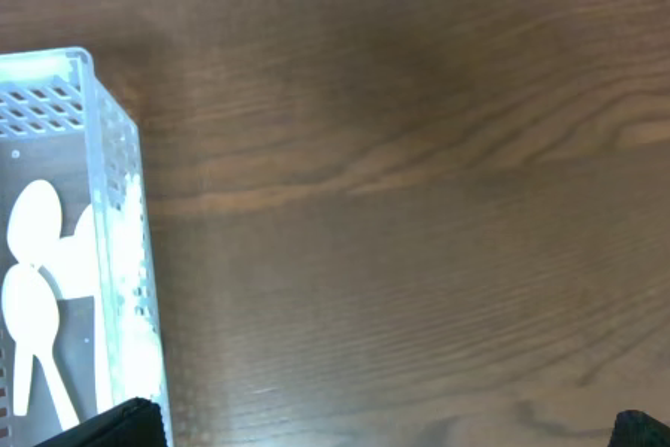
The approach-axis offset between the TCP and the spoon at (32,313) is twenty-two centimetres.
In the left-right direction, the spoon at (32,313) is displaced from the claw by twenty-five centimetres to the left.
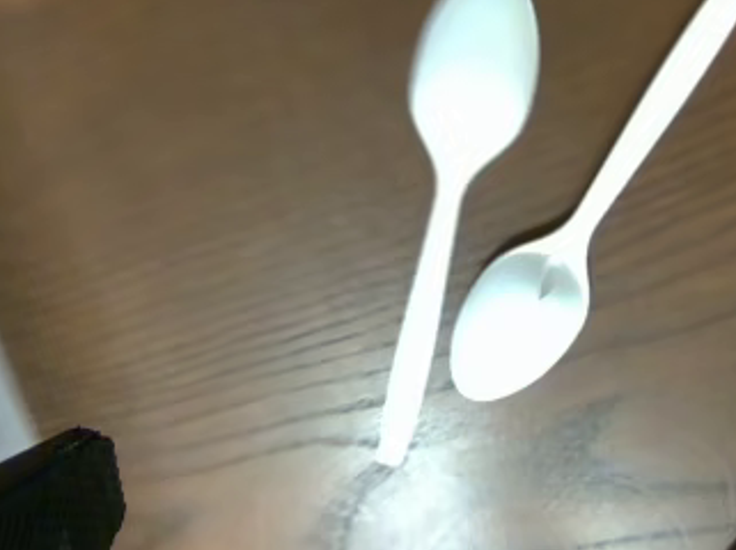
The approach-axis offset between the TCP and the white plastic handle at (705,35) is sixteen centimetres.
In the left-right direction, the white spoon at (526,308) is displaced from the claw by two centimetres to the right.
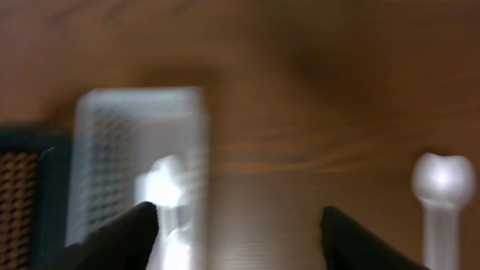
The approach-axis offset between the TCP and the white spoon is eighteen centimetres.
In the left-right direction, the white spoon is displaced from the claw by twenty-six centimetres to the right.
